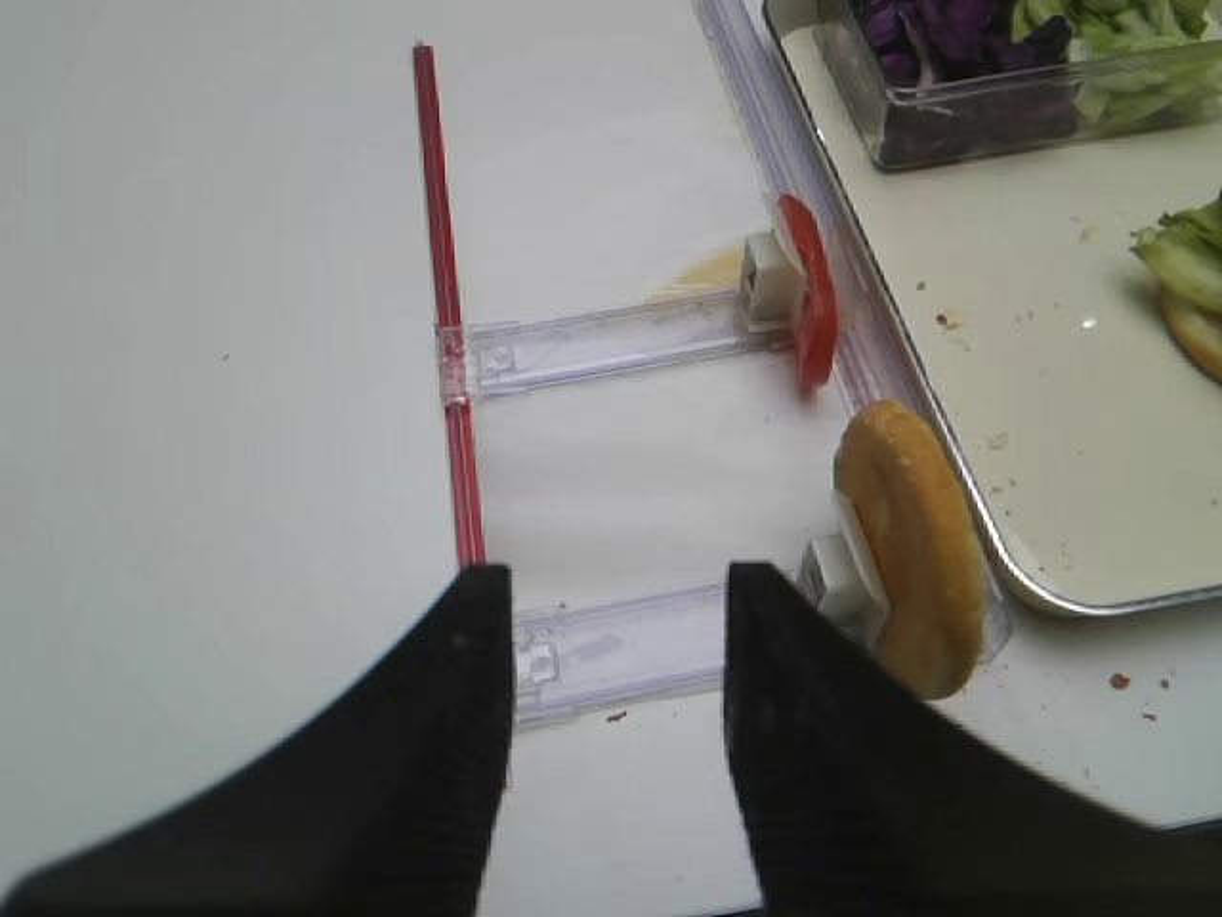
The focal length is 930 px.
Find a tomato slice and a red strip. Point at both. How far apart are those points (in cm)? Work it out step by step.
Tomato slice: at (816, 319), depth ≈ 35.2 cm
Red strip: at (461, 434), depth ≈ 38.7 cm
Gap in the image plane ≈ 14.6 cm
Depth gap = 38.7 - 35.2 = 3.5 cm
Straight-line distance = √(gap in the image plane² + depth gap²) = √(14.6² + 3.5²) = 15.0 cm
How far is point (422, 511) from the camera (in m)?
0.37
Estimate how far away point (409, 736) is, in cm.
7.7
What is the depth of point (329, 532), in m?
0.37
